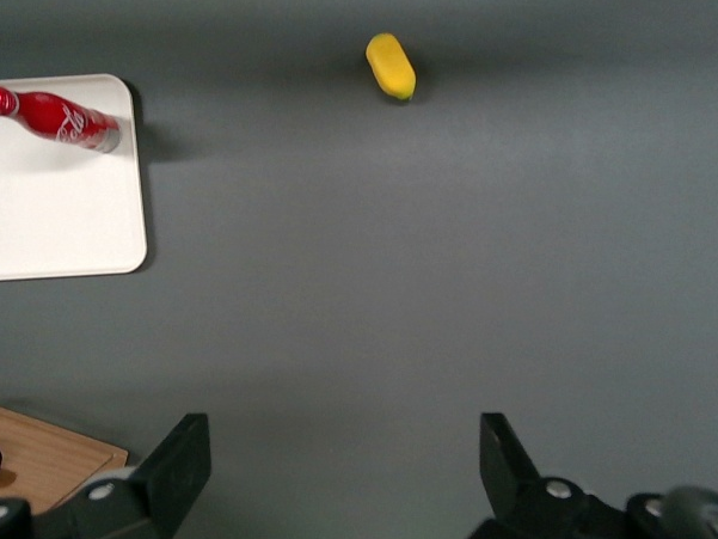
[request] Locate the bottle with one point.
[reply] (x=56, y=118)
[request] The spot at pixel (x=57, y=238) is how far from the camera, in mm?
[reply] 639 millimetres
[request] In this picture, how far from the camera is the spot at pixel (x=299, y=37), in mm?
[reply] 611 millimetres
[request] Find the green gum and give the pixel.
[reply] No green gum in this image
